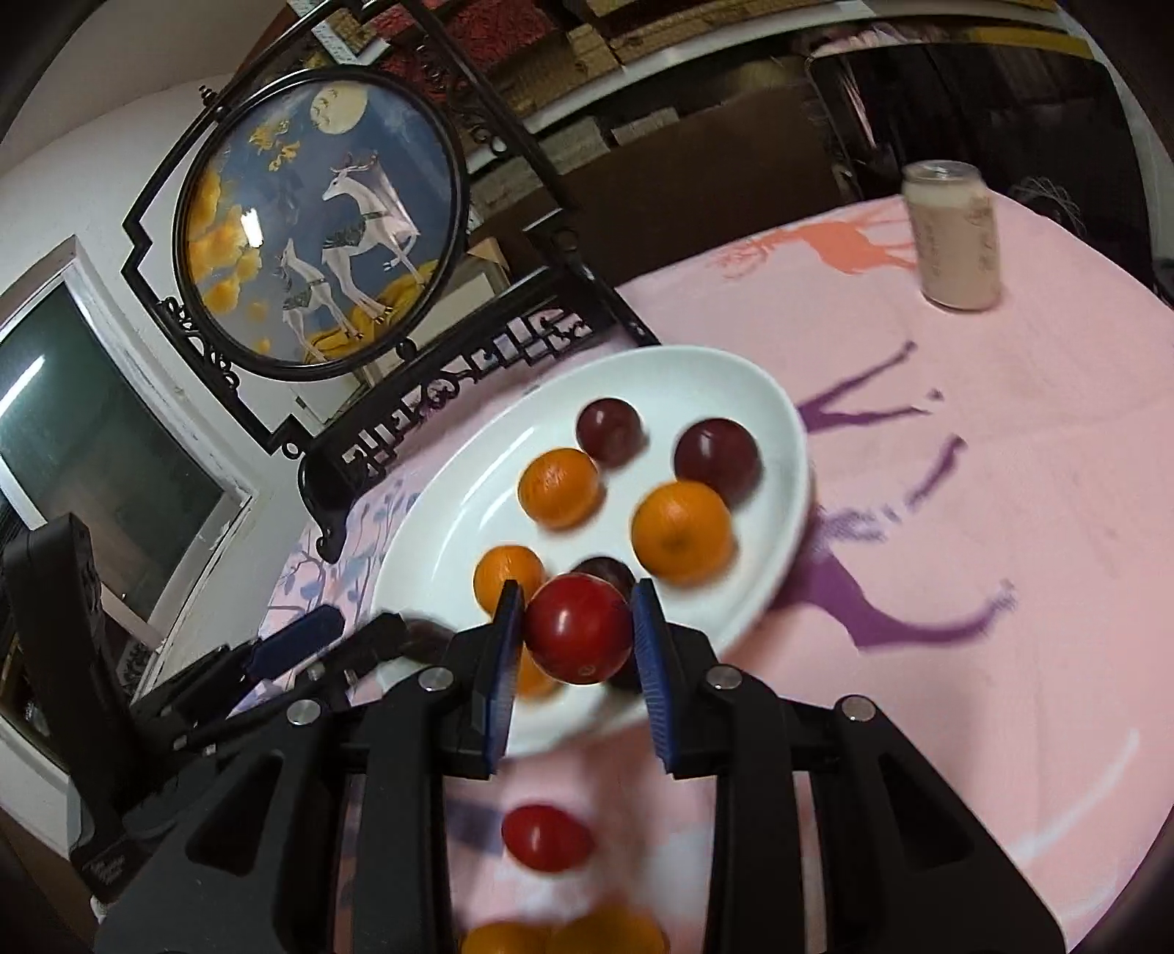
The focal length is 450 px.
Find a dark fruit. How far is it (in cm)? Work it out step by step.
Position in the image: (715, 452)
Opposite edges: (681, 436), (759, 479)
Size in the image = sqrt((759 - 681)^2 + (479 - 436)^2) = 89 px
Physical size ≈ 3.9 cm
Depth = focal length * physical size / size in the image = 450 * 3.9 / 89 = 19.7 cm
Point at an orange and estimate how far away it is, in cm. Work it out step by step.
Position in the image: (682, 531)
Opposite edges: (672, 482), (691, 585)
Size in the image = sqrt((691 - 672)^2 + (585 - 482)^2) = 105 px
Physical size ≈ 4.0 cm
Depth = focal length * physical size / size in the image = 450 * 4.0 / 105 = 17.1 cm
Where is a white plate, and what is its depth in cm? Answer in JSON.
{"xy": [467, 511], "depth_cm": 30.8}
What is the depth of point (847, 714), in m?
0.06
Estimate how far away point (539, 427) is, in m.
0.32
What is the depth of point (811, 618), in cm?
14.9
